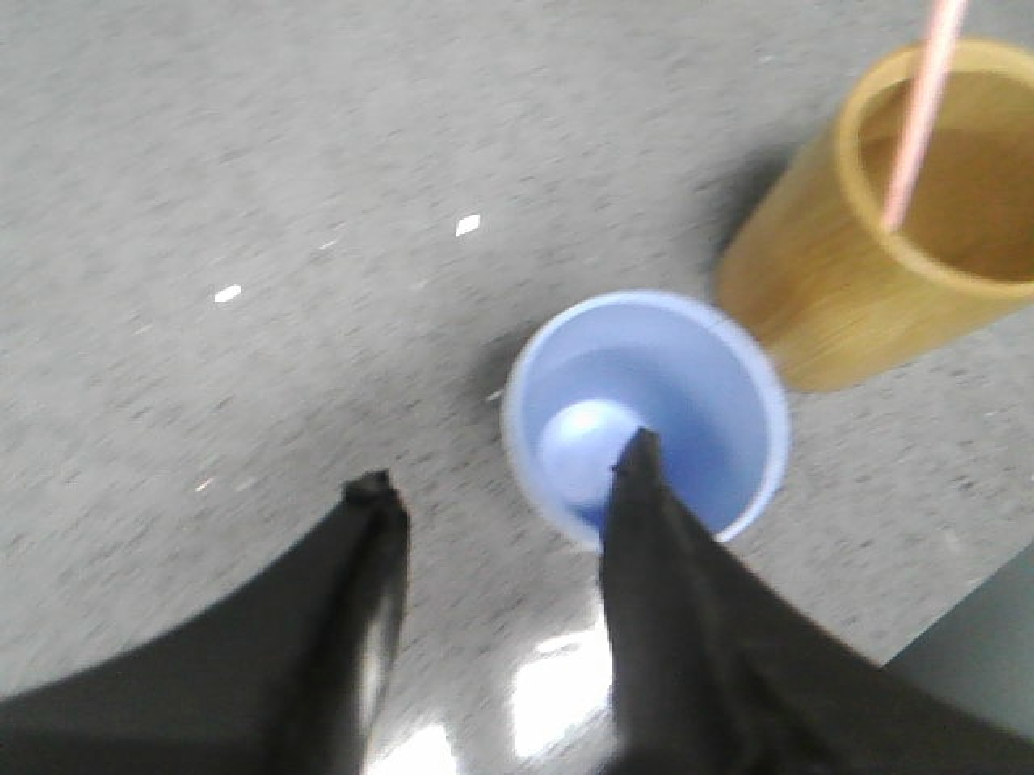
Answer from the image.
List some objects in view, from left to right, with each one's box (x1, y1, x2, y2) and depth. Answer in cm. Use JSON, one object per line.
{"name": "light blue cup", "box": [502, 291, 790, 551], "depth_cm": 29.1}
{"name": "yellow brown cup", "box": [717, 39, 1034, 391], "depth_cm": 24.4}
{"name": "pink stick", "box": [882, 0, 968, 231], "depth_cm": 22.3}

